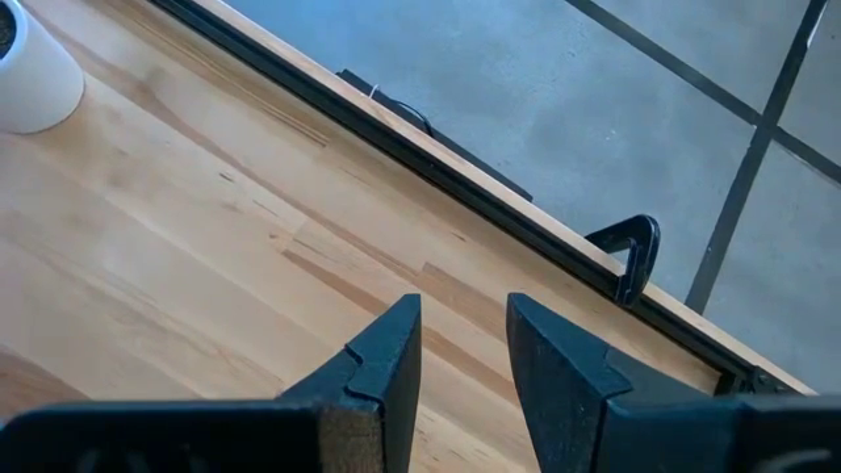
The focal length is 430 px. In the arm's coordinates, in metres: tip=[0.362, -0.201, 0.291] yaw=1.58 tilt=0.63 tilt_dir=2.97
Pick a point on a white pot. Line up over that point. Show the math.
White pot: pixel (42, 76)
Going straight down, the gripper lands at: (398, 340)
Error right in the picture ≈ -0.305 m
Error up in the picture ≈ 0.209 m
Picture right, in the arm's axes = (cos(yaw), sin(yaw)) = (cos(1.58), sin(1.58)) = (-0.009, 1.000)
Picture up, in the arm's axes = (-sin(yaw), cos(yaw)) = (-1.000, -0.009)
Move = error right × picture right + error up × picture up = -0.305 × (-0.009, 1.000) + 0.209 × (-1.000, -0.009) = (-0.206, -0.307) m
Target = tip + move = (0.362, -0.201) + (-0.206, -0.307) = (0.156, -0.508) m
Length of the move = √((-0.206)² + (-0.307)²) = 0.370 m
Already lined up (within 0.02 m)? 0.370 ≥ 0.02, so no
